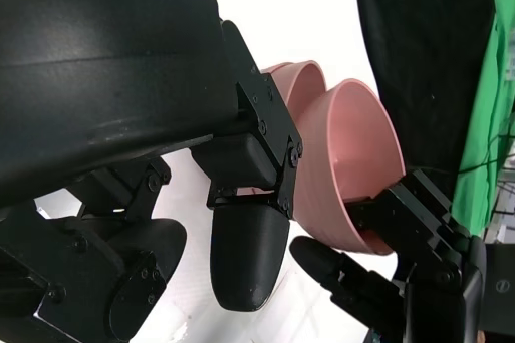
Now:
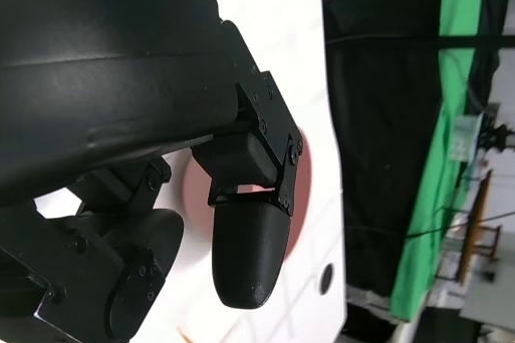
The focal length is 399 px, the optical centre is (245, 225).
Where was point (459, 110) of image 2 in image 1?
[514, 22]
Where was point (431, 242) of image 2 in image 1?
[487, 175]
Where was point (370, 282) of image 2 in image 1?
hidden
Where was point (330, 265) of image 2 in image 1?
hidden
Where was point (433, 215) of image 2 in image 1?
[488, 145]
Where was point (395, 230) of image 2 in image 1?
[445, 166]
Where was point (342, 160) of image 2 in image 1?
[383, 97]
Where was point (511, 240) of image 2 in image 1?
out of view
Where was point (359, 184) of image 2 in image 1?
[403, 120]
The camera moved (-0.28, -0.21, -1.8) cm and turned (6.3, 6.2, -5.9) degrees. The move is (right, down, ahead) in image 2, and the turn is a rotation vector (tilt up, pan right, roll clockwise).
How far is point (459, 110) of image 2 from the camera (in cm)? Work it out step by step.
Same point in image 1: (514, 22)
Lens distortion: small
Without the rotation = (514, 22) rotated by (-6.3, -6.2, 5.9) degrees = (461, 108)
Parallax in x = 461 - 459 = 2 px, too small to triangulate
Depth by eye ~ 94.1 cm
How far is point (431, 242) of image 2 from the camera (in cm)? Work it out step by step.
Same point in image 1: (487, 175)
Lens distortion: small
Without the rotation = (487, 175) rotated by (-6.3, -6.2, 5.9) degrees = (432, 242)
Parallax in x = 432 - 431 = 1 px, too small to triangulate
Depth by eye ~ 112.2 cm
